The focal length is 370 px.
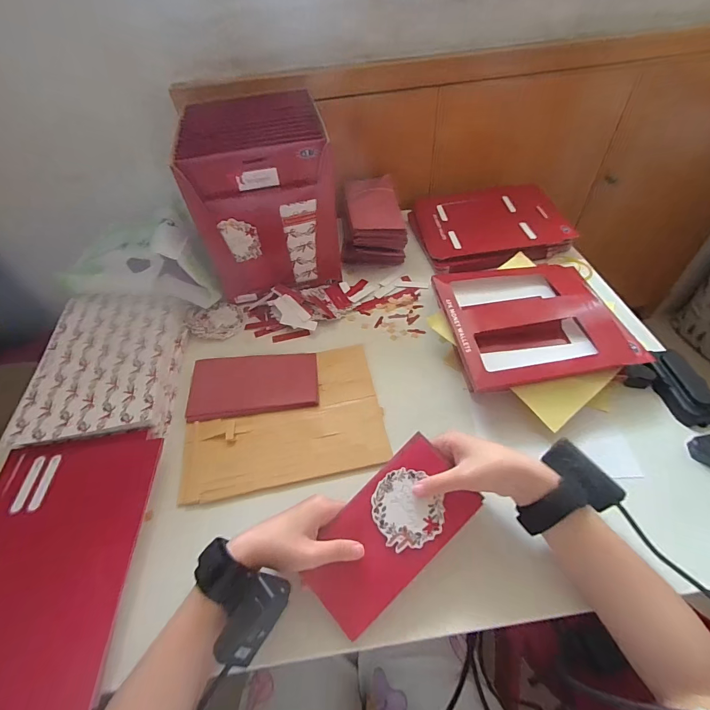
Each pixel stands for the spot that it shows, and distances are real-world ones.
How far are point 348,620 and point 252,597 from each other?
0.100m

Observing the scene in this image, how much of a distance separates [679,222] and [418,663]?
1.304 metres

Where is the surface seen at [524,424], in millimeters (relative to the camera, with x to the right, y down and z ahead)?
(210, 85, 457)

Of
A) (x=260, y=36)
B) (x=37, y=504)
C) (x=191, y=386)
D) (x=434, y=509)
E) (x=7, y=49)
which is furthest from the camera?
(x=7, y=49)

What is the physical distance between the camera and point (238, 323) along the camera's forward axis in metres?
0.614

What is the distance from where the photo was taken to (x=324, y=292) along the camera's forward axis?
633 millimetres

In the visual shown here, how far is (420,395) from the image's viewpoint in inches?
20.50

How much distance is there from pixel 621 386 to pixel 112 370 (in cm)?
69.4

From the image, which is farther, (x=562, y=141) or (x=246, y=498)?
(x=562, y=141)

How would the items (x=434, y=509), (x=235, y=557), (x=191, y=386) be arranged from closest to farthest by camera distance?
(x=235, y=557)
(x=434, y=509)
(x=191, y=386)

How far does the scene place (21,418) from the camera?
470mm

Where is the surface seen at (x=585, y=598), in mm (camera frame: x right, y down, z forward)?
(210, 222, 338)

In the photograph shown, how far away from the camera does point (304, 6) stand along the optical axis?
57.9 cm

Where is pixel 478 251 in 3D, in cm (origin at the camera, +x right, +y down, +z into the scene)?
(21.9, -18.3, 65.6)

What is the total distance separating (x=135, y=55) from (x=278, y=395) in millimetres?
595

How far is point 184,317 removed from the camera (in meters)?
0.610

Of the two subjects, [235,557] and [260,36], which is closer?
[235,557]

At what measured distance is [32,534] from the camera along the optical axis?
1.295 feet

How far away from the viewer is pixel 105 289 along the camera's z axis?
614 millimetres

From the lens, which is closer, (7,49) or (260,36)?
(260,36)

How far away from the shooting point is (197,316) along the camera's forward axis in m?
0.611

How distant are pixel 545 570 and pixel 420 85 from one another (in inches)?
31.49

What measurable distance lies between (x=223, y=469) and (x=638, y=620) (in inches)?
17.11
